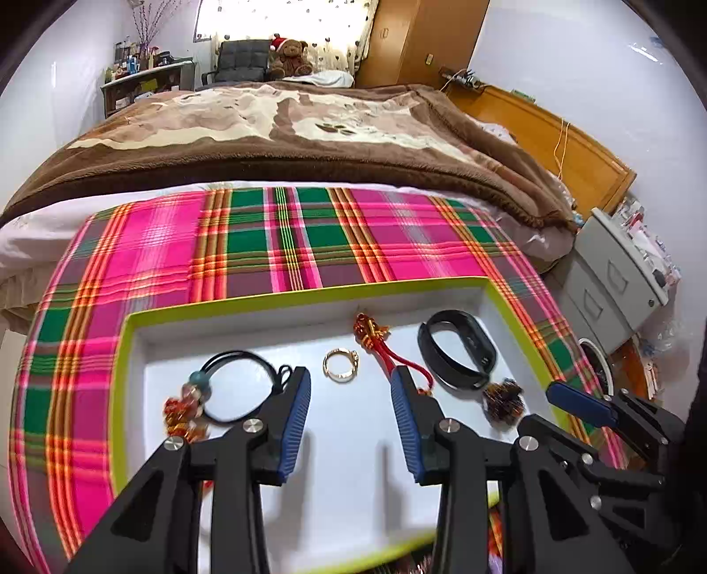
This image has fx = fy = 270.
Could you estimate how far pixel <139, 230> is from the camera (m)? Leave out the unit.
0.212
Please tell me the depth of pixel <461, 322> as seen from the camera. Measure in m. Leave out the unit.
0.204
Measure the straight-line distance from pixel <139, 230> to pixel <461, 322>. Measure in m. Leave out the unit.
0.319
What's the range from the camera to pixel <501, 123> (m)? Leave out the unit.
1.145
